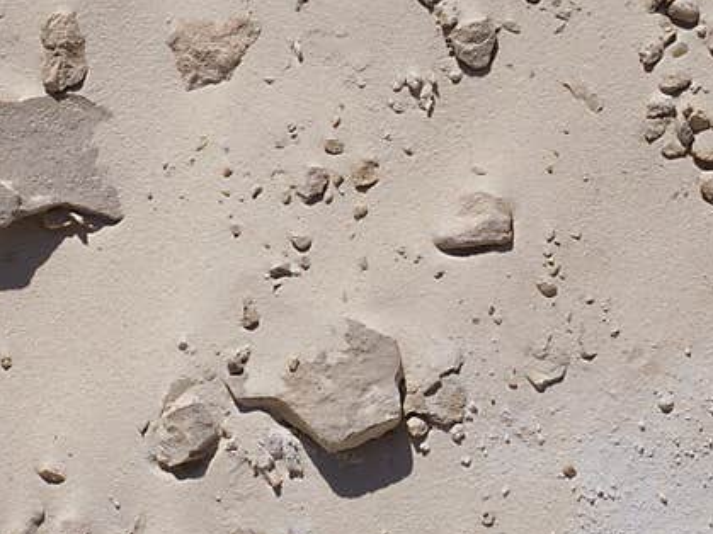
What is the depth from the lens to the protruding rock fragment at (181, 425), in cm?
247.7
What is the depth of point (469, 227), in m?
2.494
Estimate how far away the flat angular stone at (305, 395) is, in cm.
243.2
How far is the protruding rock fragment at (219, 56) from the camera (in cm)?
256.1
